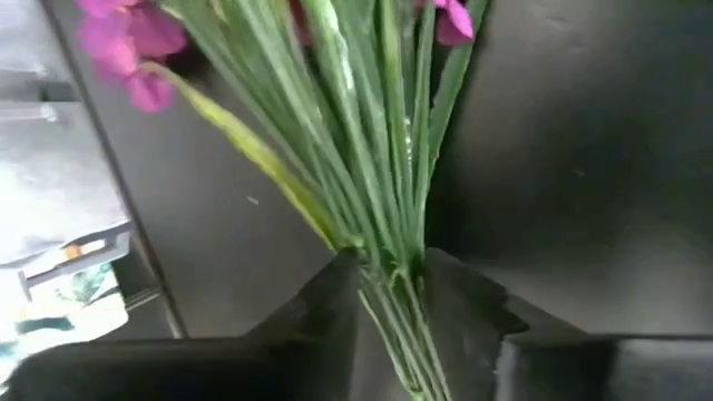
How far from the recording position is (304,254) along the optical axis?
5.65 inches

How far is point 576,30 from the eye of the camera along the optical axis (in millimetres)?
82

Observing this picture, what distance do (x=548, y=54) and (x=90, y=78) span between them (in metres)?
0.22

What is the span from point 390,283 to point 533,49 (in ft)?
0.23

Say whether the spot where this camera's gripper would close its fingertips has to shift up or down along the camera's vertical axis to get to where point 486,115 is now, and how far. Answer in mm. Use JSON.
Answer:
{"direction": "up", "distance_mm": 41}

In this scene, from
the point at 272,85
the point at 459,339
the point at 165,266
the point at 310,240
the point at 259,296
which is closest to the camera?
the point at 459,339

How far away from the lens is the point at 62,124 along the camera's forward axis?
519 mm

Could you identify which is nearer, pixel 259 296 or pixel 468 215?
pixel 468 215

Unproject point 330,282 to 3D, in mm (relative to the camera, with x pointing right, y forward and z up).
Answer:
(-7, 79, -18)

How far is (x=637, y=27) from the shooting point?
7.6cm

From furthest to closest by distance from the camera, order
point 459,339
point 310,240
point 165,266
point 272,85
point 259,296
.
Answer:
point 165,266 → point 259,296 → point 310,240 → point 272,85 → point 459,339

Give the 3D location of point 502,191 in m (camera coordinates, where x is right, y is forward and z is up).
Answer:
(0.038, 0.099, 0.002)

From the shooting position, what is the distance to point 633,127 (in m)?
0.08

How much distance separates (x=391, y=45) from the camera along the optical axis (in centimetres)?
8.9

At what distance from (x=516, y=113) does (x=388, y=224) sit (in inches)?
1.73

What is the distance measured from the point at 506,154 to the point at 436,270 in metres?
0.04

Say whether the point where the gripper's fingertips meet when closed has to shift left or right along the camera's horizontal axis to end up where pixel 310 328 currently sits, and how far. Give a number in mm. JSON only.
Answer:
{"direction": "left", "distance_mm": 19}

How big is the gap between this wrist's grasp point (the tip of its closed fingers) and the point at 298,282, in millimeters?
58

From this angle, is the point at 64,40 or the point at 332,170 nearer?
the point at 332,170

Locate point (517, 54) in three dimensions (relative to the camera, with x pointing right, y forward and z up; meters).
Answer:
(0.038, 0.089, 0.036)

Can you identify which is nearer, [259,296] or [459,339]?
[459,339]

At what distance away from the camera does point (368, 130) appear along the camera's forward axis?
9.3 centimetres

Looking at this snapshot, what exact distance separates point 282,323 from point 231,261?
0.388ft

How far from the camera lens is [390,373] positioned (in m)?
0.14

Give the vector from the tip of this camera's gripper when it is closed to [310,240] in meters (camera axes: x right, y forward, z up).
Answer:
(-0.031, 0.031, 0.003)

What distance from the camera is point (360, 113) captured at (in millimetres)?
92

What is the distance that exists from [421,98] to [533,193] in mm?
39
